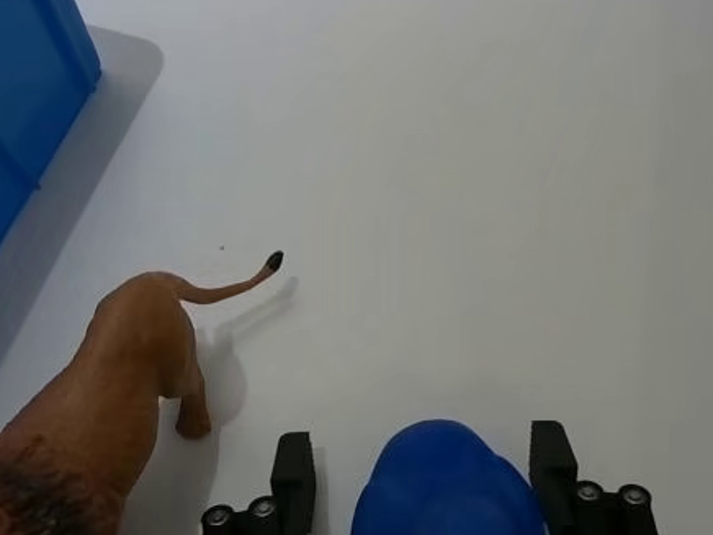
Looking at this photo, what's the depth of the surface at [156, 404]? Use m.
approximately 0.152m
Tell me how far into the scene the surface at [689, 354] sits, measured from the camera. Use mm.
approximately 193mm
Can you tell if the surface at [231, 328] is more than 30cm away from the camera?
no
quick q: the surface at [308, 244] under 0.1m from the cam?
no
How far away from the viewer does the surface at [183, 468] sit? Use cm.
approximately 17.9cm
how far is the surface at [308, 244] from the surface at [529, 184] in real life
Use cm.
approximately 8.1cm
